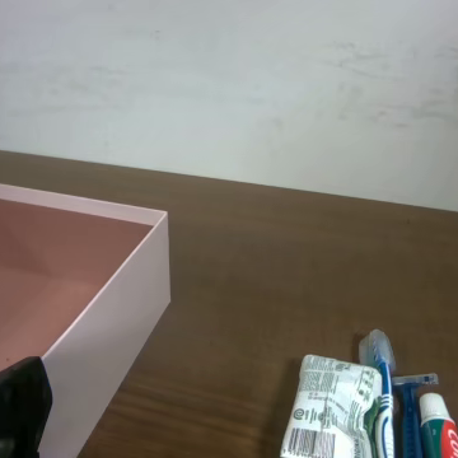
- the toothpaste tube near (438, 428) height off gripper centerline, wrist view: down 15.0 centimetres
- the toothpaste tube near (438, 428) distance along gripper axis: 11.0 centimetres
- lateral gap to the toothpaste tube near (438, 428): right 11.9 centimetres
